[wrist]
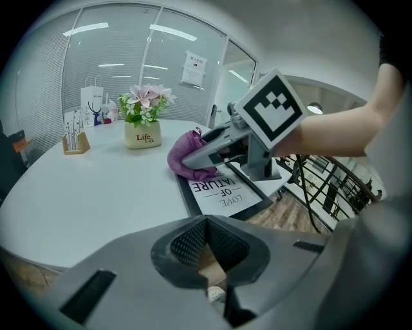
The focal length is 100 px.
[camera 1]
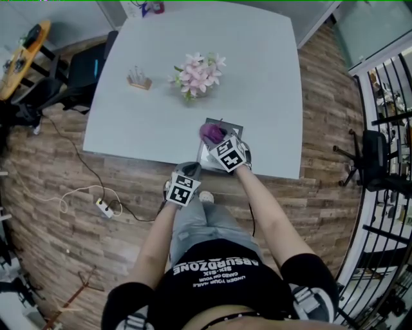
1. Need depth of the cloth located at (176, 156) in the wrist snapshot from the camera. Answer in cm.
17.1
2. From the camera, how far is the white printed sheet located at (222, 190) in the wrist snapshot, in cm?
17.6
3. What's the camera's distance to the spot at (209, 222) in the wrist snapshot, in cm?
9.7
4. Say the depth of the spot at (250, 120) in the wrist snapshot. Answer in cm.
9.0
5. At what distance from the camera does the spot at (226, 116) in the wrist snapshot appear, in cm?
219.1
